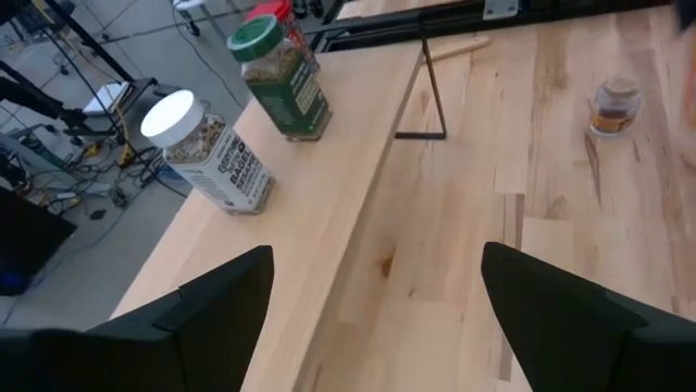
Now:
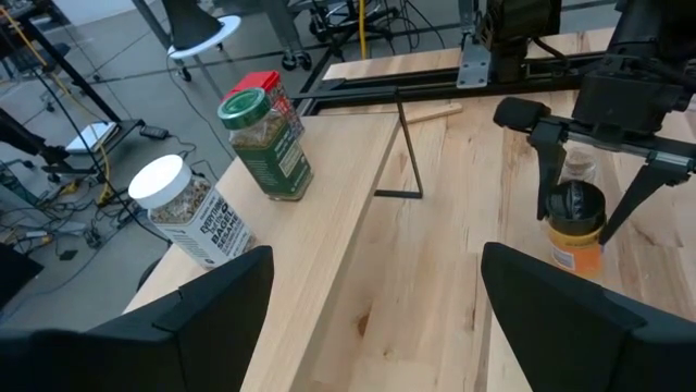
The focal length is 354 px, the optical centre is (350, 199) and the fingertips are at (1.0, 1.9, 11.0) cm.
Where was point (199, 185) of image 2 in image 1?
[213, 122]
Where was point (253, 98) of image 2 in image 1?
[265, 26]
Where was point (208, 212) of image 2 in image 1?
[224, 151]
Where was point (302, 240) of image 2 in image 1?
[321, 182]
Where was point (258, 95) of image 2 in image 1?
[269, 22]
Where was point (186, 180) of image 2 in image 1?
[199, 116]
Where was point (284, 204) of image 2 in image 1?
[302, 144]
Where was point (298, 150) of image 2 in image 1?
[315, 85]
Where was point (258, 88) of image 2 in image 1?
[269, 15]
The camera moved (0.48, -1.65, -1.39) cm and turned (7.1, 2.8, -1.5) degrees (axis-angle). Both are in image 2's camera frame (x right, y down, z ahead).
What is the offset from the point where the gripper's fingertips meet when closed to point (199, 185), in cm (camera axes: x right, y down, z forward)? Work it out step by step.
In image 1: (213, 122)
Lens distortion: small
Without the rotation = (213, 122) rotated by (-7.1, -2.8, 1.5) degrees = (197, 162)
Disparity in y = 162 − 185 = -23 px
Pixels from centre = 162 − 199 = -37 px
Depth = (focal length × move down − pixels from centre × move ahead) / disparity = (354 × (-1.65) − (-37) × (-1.39)) / (-23) = (-584.1 − 51.43) / (-23) = -635.53 / (-23) = 27.6 cm
Right of the camera = (x − centre x) × depth / focal length = (199 − 350) × 27.6 / 354 = -11.8 cm
Down from the camera = (y − centre y) × depth / focal length = (185 − 199) × 27.6 / 354 = -1.1 cm
Offset = (right, down, depth) − fingertips = (-11.8, -1.1, 27.6) − (1.0, 1.9, 11.0) = (-12.8, -3.0, 16.6) cm
Would closing now pinch that exact spot? no
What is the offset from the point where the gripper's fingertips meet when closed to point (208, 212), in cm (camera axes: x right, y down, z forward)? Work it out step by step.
In image 1: (224, 151)
Lens distortion: small
Without the rotation = (224, 151) rotated by (-7.1, -2.8, 1.5) degrees = (206, 191)
Disparity in y = 191 − 212 = -21 px
Pixels from centre = 191 − 199 = -8 px
Depth = (focal length × move down − pixels from centre × move ahead) / disparity = (354 × (-1.65) − (-8) × (-1.39)) / (-21) = (-584.1 − 11.12) / (-21) = -595.22 / (-21) = 28.3 cm
Right of the camera ≈ -11.5 cm
Down from the camera ≈ 1.0 cm
Offset = (right, down, depth) − fingertips = (-11.5, 1.0, 28.3) − (1.0, 1.9, 11.0) = (-12.5, -0.9, 17.3) cm
Would closing now pinch that exact spot? no
